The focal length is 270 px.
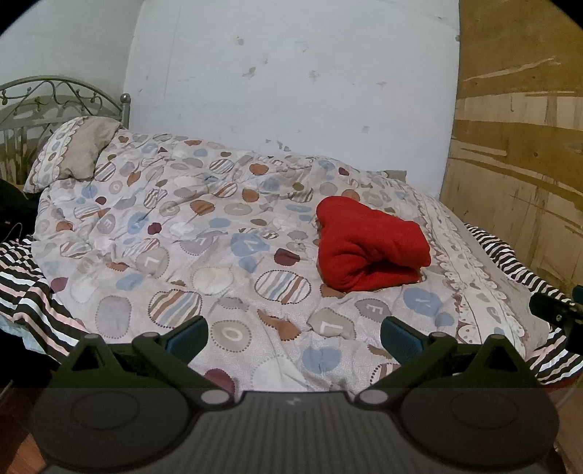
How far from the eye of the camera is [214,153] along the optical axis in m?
0.865

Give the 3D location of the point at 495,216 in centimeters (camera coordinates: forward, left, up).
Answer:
(105.9, -99.3, 18.0)

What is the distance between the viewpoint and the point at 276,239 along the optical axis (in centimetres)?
54.3

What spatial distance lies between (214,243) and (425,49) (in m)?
1.890

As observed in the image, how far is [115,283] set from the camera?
0.364 m

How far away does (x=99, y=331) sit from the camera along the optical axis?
0.298 meters

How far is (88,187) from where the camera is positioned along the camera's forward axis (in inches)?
25.36

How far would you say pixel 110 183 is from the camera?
0.677 meters

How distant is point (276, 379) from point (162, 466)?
254 millimetres

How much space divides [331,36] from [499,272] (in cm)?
165.4

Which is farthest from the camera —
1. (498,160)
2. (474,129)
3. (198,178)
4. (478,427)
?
(474,129)

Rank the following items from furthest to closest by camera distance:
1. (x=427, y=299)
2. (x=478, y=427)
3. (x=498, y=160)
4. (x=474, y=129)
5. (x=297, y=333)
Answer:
(x=474, y=129)
(x=498, y=160)
(x=427, y=299)
(x=297, y=333)
(x=478, y=427)

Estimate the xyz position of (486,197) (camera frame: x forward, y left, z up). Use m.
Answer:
(1.140, -1.006, 0.293)

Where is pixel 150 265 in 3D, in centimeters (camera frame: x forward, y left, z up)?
(41.4, 24.5, -2.0)

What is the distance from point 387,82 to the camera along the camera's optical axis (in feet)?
4.644

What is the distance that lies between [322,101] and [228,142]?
0.657m

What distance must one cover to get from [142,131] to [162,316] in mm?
1835

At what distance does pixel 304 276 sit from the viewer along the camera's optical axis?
1.448 feet

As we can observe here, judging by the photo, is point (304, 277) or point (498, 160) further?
point (498, 160)

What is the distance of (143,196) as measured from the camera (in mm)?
621

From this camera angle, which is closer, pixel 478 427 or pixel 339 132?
pixel 478 427

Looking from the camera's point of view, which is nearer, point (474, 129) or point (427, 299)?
point (427, 299)

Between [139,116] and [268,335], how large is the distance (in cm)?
196.9
